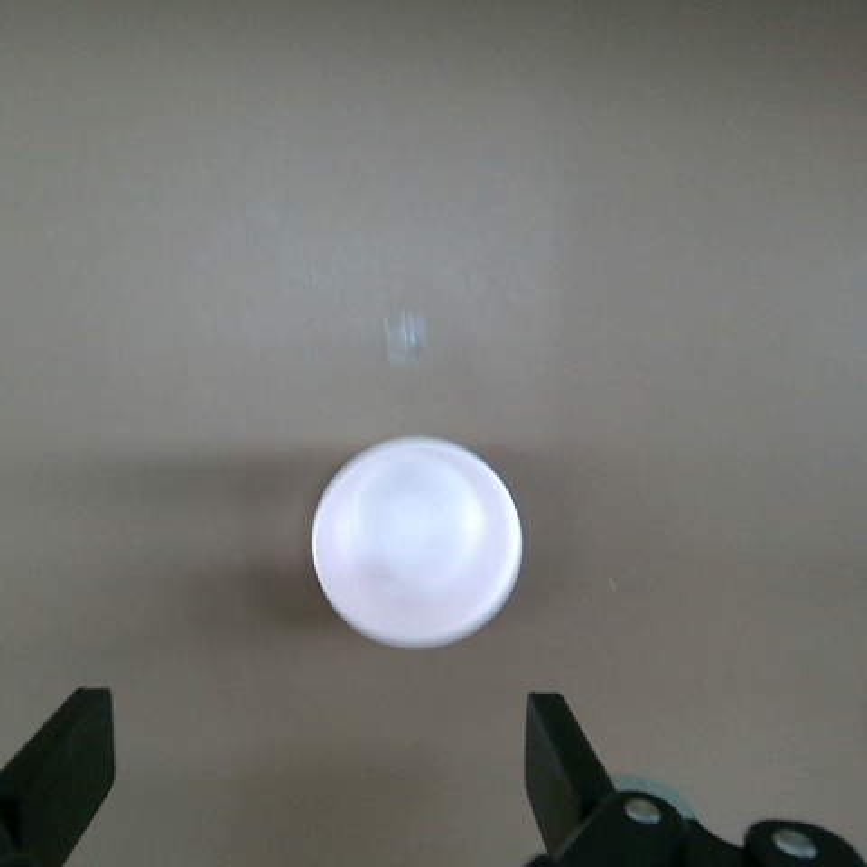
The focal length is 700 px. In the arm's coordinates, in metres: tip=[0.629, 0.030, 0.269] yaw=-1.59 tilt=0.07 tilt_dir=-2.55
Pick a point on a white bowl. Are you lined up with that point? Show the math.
White bowl: at (416, 524)
Going straight down, the gripper lands at: (333, 478)
Gap right in the picture ≈ 0.052 m
Gap up in the picture ≈ -0.032 m
Picture right, in the arm's axes = (cos(yaw), sin(yaw)) = (cos(-1.59), sin(-1.59)) = (-0.019, -1.000)
Picture up, in the arm's axes = (-sin(yaw), cos(yaw)) = (1.000, -0.019)
Move = gap right × picture right + gap up × picture up = 0.052 × (-0.019, -1.000) + (-0.032) × (1.000, -0.019) = (-0.033, -0.051) m
Goal = tip + move = (0.629, 0.030) + (-0.033, -0.051) = (0.596, -0.021) m
Length of the move = √((-0.033)² + (-0.051)²) = 0.061 m
Lined up (within 0.02 m)? 0.061 ≥ 0.02, so no
